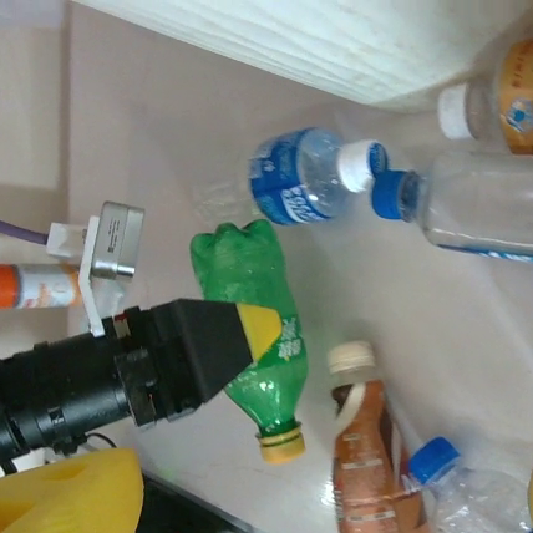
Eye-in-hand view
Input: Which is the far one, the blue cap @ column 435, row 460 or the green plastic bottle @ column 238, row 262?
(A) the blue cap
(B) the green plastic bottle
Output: (B)
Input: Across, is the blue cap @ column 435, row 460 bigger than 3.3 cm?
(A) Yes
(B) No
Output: (B)
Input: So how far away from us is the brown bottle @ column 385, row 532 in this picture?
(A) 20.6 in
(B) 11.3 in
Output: (B)
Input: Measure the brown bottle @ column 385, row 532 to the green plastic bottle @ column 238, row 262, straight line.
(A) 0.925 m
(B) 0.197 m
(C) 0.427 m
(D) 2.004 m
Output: (B)
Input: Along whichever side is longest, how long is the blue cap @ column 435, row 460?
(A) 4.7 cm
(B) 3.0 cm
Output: (B)
